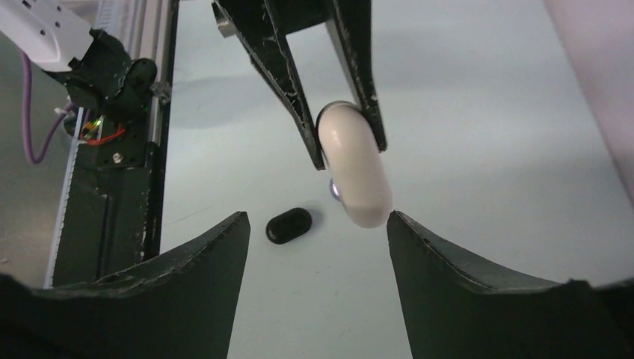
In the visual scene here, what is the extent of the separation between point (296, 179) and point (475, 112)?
318 millimetres

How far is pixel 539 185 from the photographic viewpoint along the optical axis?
49.1 cm

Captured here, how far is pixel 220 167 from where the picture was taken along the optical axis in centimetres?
49.4

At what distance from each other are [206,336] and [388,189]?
100 millimetres

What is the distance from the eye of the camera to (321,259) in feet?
1.47

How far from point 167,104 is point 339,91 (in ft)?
0.96

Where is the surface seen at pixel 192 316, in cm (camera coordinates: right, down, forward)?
(-3.1, 3.3, 7.9)

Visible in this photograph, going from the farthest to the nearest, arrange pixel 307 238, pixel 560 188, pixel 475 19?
pixel 475 19 → pixel 560 188 → pixel 307 238

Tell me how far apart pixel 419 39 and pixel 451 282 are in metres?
0.60

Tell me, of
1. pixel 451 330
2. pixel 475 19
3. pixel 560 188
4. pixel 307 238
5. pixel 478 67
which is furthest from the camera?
pixel 475 19

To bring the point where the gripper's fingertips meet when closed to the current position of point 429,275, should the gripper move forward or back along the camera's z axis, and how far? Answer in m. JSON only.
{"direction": "back", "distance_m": 0.059}

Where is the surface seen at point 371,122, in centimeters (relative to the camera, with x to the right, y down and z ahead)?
(2.4, -2.7, 15.0)

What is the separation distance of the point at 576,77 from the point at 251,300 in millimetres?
657

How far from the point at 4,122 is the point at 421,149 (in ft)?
2.21

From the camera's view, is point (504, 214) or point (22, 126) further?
point (22, 126)

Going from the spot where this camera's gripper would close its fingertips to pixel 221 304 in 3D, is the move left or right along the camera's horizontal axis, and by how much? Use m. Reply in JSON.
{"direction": "left", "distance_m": 0.031}

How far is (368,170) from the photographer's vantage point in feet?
0.48

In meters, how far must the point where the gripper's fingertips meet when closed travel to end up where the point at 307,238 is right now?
0.32

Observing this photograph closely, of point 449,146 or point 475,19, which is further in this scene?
point 475,19

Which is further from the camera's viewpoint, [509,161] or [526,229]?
[509,161]

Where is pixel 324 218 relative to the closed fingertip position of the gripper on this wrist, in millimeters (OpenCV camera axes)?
(8, 37, 319)

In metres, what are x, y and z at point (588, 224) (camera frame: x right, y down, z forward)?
(0.398, 0.064, 0.471)

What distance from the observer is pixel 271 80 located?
0.14m

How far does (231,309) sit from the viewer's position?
4.54 inches

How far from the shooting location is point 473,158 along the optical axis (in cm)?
50.5

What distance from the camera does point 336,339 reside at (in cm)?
41.5

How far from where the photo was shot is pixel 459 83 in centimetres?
55.4
